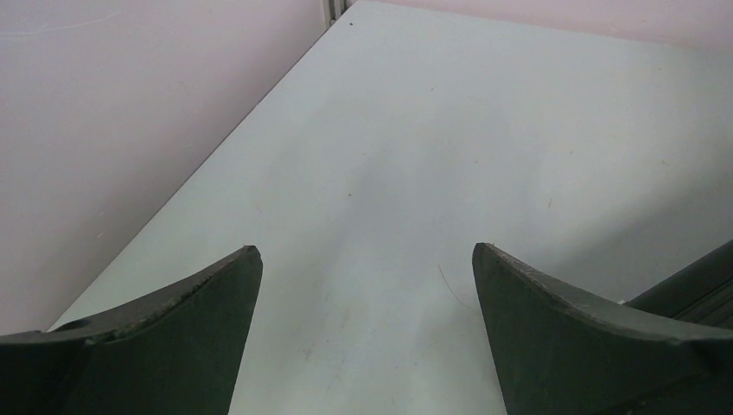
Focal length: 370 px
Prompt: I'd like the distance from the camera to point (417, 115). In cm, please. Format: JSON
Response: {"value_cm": 37}

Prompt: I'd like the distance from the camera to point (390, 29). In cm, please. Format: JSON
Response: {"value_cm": 48}

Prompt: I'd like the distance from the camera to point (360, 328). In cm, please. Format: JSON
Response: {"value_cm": 24}

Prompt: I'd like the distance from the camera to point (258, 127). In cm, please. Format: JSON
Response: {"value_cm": 37}

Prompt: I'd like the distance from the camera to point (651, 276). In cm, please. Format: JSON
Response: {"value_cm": 25}

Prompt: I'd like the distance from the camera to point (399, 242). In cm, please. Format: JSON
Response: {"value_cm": 28}

